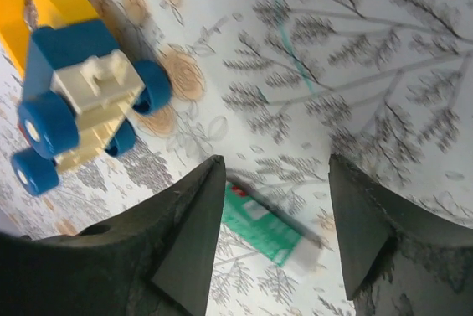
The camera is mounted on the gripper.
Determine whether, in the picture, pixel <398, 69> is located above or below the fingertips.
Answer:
above
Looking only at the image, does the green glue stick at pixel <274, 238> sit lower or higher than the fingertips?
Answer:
lower
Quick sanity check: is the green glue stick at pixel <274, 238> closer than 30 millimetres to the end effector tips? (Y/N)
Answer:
N
